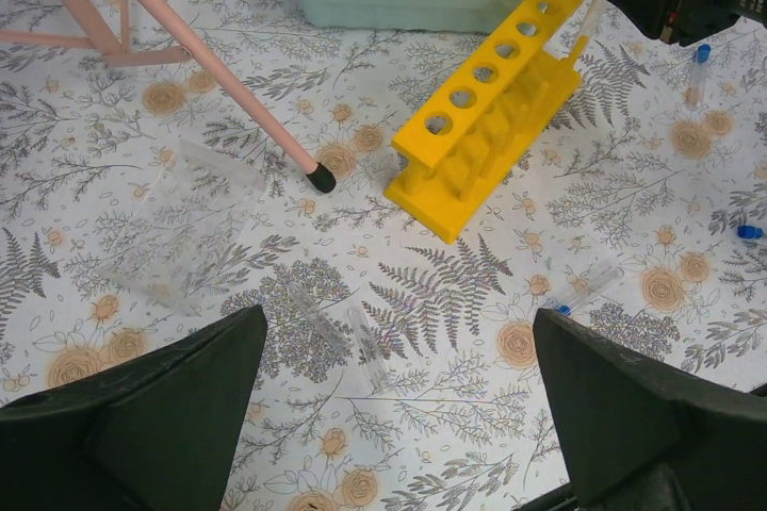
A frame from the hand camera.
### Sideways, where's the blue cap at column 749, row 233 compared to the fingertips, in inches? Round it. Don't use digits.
Right by thirteen inches.

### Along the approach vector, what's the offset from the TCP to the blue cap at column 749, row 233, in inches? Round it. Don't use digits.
Nine inches.

